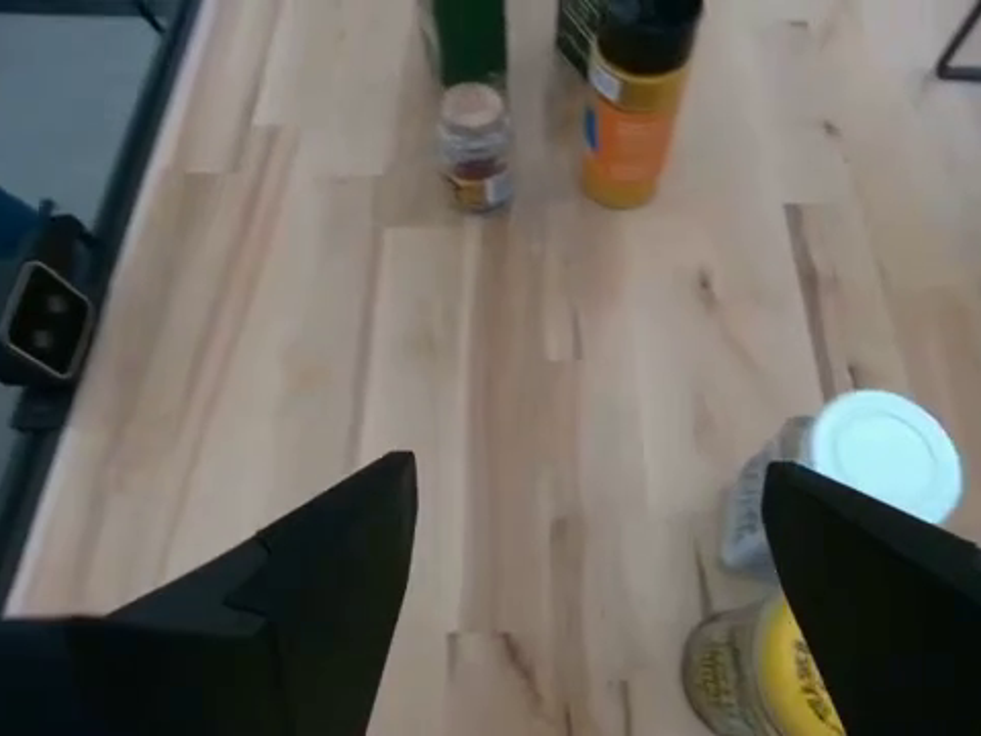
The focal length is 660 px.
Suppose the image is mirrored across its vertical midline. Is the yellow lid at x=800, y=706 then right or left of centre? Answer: Left.
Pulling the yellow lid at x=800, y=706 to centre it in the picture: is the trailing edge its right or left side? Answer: Right.
